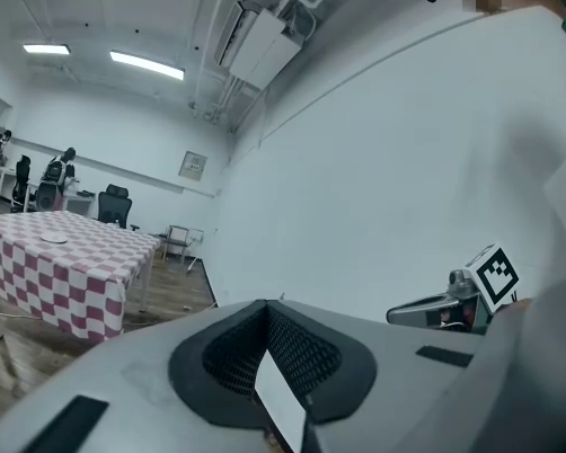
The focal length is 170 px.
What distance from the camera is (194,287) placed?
2170mm

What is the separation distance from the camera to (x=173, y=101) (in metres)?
2.541

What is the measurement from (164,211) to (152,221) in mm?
311

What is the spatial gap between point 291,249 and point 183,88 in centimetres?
343.9

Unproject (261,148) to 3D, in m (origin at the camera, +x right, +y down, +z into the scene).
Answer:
(-0.253, -0.949, 1.926)

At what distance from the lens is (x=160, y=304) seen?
1.464 meters

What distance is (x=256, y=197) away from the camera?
1650 millimetres

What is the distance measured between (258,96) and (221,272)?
2.682 m

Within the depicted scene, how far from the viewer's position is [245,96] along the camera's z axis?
240.3cm

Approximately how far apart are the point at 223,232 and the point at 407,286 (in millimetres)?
2238

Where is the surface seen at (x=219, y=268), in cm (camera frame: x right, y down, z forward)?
(-82.9, 56.7, 212.0)

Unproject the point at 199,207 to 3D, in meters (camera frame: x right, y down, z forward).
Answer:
(-1.755, -0.385, 3.295)

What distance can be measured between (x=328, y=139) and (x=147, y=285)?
6.247 feet

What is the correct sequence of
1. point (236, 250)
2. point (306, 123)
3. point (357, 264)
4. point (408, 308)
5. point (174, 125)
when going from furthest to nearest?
point (174, 125), point (236, 250), point (306, 123), point (357, 264), point (408, 308)

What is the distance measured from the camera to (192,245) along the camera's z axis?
3.281 meters

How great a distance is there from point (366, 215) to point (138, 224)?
12.330 feet

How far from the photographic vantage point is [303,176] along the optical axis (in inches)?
42.69

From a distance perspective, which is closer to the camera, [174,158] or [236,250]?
[236,250]

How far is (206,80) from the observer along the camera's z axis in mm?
2090

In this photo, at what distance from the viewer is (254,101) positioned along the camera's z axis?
7.821 feet

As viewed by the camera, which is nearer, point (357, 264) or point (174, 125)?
point (357, 264)

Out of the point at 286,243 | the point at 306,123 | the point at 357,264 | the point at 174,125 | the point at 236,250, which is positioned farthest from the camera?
the point at 174,125
